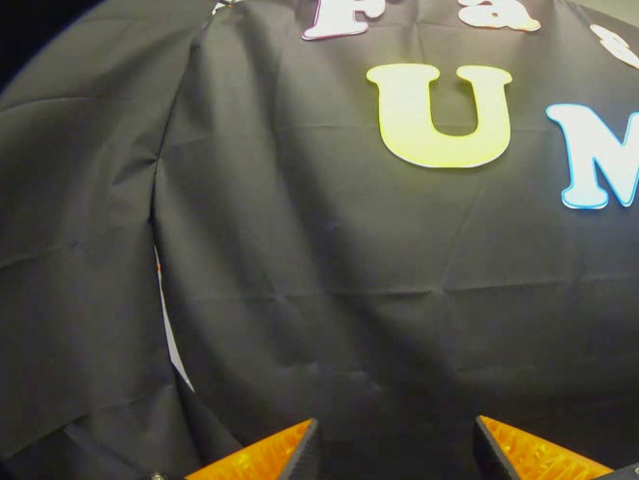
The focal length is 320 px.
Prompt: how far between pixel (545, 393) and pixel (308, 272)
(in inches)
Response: Around 21.7 inches, point to point.

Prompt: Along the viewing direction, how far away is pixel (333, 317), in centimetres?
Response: I'd estimate 55.5 centimetres.

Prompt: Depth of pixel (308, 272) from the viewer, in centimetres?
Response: Roughly 56.7 centimetres from the viewpoint.

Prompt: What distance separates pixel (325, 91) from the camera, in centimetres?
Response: Somewhere near 60.6 centimetres.

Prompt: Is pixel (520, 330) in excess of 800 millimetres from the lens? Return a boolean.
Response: false

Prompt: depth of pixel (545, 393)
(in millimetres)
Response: 439 millimetres from the camera.

